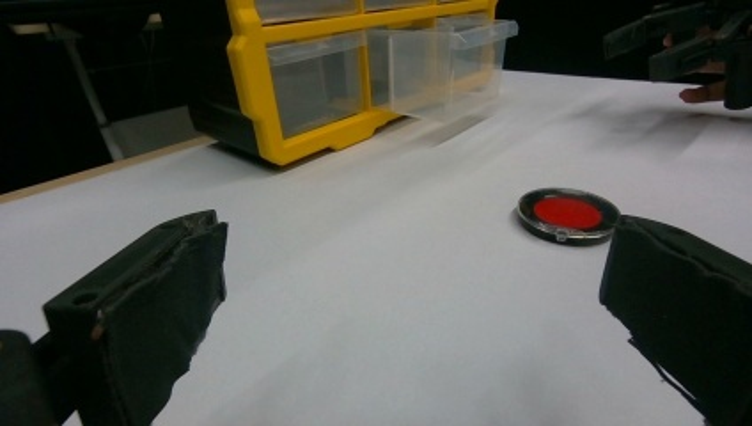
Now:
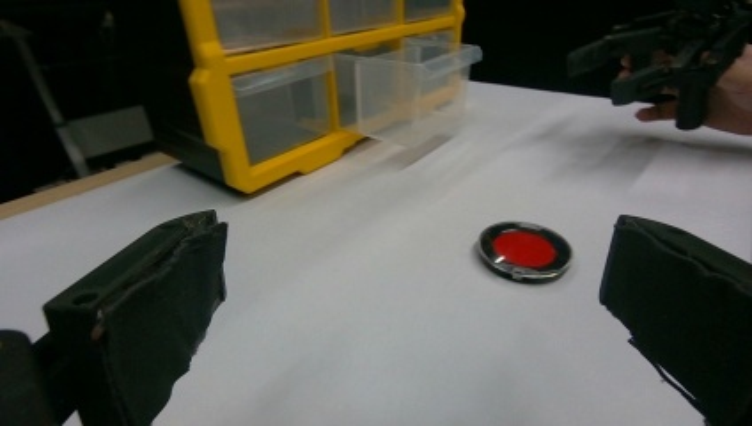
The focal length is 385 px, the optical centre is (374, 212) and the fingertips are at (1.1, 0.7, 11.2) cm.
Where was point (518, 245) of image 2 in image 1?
[561, 209]
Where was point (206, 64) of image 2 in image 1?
[243, 30]
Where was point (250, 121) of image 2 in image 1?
[284, 93]
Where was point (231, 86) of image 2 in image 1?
[267, 54]
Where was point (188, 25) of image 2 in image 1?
out of view
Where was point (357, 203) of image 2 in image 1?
[389, 175]
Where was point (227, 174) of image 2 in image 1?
[261, 145]
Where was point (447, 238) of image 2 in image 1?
[483, 205]
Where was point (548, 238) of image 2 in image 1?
[593, 202]
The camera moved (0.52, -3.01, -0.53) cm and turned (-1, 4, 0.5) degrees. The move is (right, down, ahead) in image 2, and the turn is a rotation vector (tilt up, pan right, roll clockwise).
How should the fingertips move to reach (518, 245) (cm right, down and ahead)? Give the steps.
Same point in image 1: (561, 209)
Lens distortion: small
Corrected for the turn = (561, 209) rotated by (1, -4, -0.5) degrees = (529, 201)
Parallax in y = 201 - 245 = -44 px
Pixels from centre = 201 - 212 = -11 px
Depth = (focal length * move down - pixels from centre * move ahead) / parallax = (385 * (-3.01) - (-11) * (-0.53)) / (-44) = (-1158.85 - 5.83) / (-44) = -1164.68 / (-44) = 26.5 cm
Right of the camera = (x - centre x) * depth / focal length = (518 - 374) * 26.5 / 385 = 9.9 cm
Down from the camera = (y - centre y) * depth / focal length = (245 - 212) * 26.5 / 385 = 2.3 cm
Offset = (right, down, depth) - fingertips = (9.9, 2.3, 26.5) - (1.1, 0.7, 11.2) = (8.8, 1.6, 15.3) cm
Between the fingers? no
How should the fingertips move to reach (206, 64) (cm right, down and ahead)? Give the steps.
Same point in image 1: (243, 30)
Lens distortion: small
Corrected for the turn = (243, 30) rotated by (1, -4, -0.5) degrees = (209, 18)
Parallax in y = 18 - 64 = -46 px
Pixels from centre = 18 - 212 = -194 px
Depth = (focal length * move down - pixels from centre * move ahead) / parallax = (385 * (-3.01) - (-194) * (-0.53)) / (-46) = (-1158.85 - 102.82) / (-46) = -1261.67 / (-46) = 27.4 cm
Right of the camera = (x - centre x) * depth / focal length = (206 - 374) * 27.4 / 385 = -12.0 cm
Down from the camera = (y - centre y) * depth / focal length = (64 - 212) * 27.4 / 385 = -10.5 cm
Offset = (right, down, depth) - fingertips = (-12.0, -10.5, 27.4) - (1.1, 0.7, 11.2) = (-13.1, -11.2, 16.2) cm
Between the fingers? no
